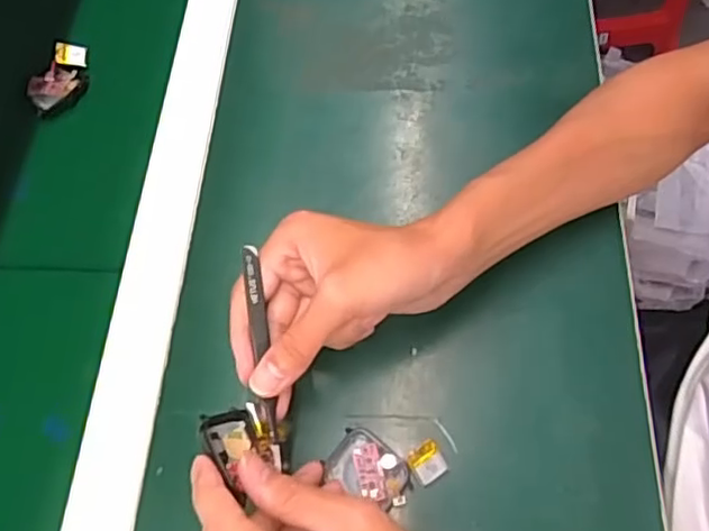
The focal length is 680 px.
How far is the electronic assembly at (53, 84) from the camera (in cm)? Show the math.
Endpoints: (85, 46), (38, 115)
Real span ≈ 6.5 cm
Apparent span = √((85 − 38)² + (115 − 46)²) = 83 px
Depth = focal length × real span / apparent span = 680 × 6.5 / 83 = 53.3 cm
